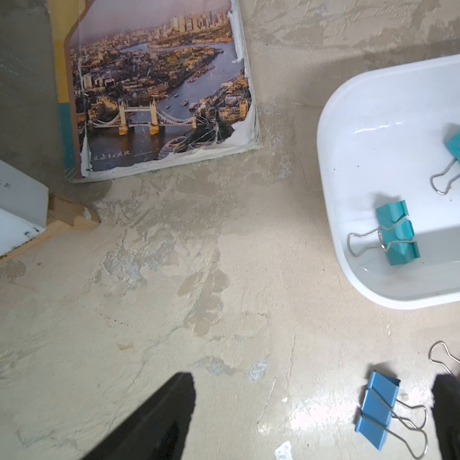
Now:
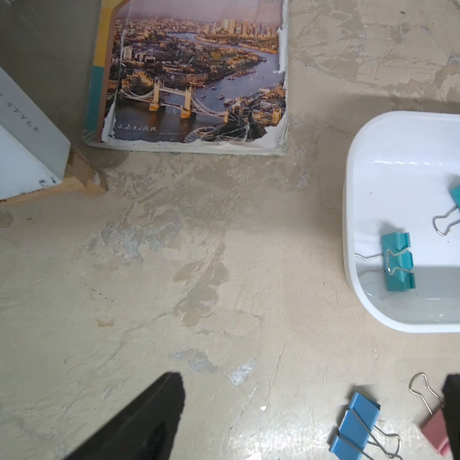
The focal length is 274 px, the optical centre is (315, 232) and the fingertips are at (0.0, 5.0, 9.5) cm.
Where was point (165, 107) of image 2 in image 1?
[134, 127]
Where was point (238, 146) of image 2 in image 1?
[211, 150]
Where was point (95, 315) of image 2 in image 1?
[115, 340]
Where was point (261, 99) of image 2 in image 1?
[225, 94]
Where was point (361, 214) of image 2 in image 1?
[348, 191]
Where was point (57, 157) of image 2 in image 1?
[35, 206]
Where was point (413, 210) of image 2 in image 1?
[407, 174]
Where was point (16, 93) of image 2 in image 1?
out of view
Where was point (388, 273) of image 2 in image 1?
[384, 249]
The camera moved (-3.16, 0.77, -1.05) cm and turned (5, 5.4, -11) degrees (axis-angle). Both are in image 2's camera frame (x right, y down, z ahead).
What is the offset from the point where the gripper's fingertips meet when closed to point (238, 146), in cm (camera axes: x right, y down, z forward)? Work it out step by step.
Match in image 1: (211, 150)
Lens distortion: small
Corrected for the turn = (211, 150) rotated by (-5, -5.4, 11) degrees = (199, 152)
Disparity in x = 199 − 238 = -39 px
Pixels from centre = 199 − 315 = -116 px
Depth = (focal length × move right − pixels from centre × move ahead) ÷ disparity = (274 × (-3.16) − (-116) × (-1.05)) ÷ (-39) = (-865.84 − 121.8) ÷ (-39) = -987.64 ÷ (-39) = 25.3 cm
Right of the camera ≈ -7.1 cm
Down from the camera ≈ -7.5 cm
From the fingertips = (right, down, depth) − fingertips = (-7.1, -7.5, 25.3) − (0.0, 5.0, 9.5) = (-7.1, -12.5, 15.8) cm
Would the fingertips close on that exact spot? no
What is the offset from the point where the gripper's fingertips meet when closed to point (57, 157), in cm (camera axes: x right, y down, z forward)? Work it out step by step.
Match in image 1: (35, 206)
Lens distortion: small
Corrected for the turn = (35, 206) rotated by (-5, -5.4, 11) degrees = (-10, 168)
Disparity in x = -10 − 57 = -67 px
Pixels from centre = -10 − 315 = -325 px
Depth = (focal length × move right − pixels from centre × move ahead) ÷ disparity = (274 × (-3.16) − (-325) × (-1.05)) ÷ (-67) = (-865.84 − 341.25) ÷ (-67) = -1207.09 ÷ (-67) = 18.0 cm
Right of the camera ≈ -17.0 cm
Down from the camera ≈ -4.7 cm
From the fingertips = (right, down, depth) − fingertips = (-17.0, -4.7, 18.0) − (0.0, 5.0, 9.5) = (-17.0, -9.7, 8.5) cm
Would the fingertips close on that exact spot? no
